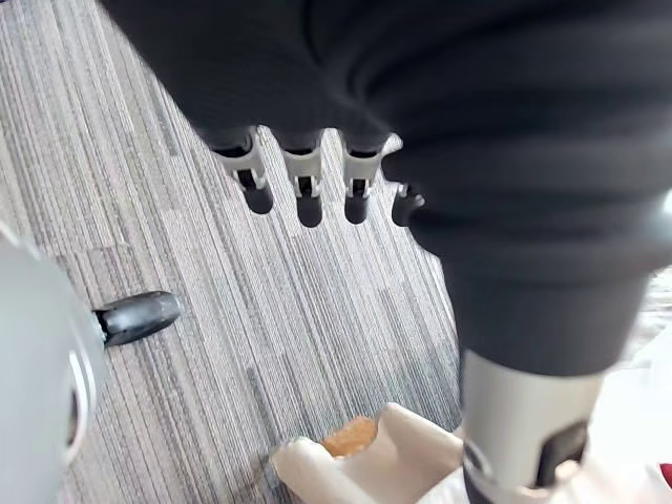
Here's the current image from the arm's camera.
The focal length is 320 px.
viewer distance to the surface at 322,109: 8.2 cm
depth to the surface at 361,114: 8.1 cm
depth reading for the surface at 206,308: 55.8 cm
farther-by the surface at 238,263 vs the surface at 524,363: 53.9 cm
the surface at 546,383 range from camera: 6.1 cm
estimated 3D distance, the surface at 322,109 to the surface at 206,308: 54.5 cm
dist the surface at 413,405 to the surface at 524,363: 74.5 cm
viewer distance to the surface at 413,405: 72.8 cm
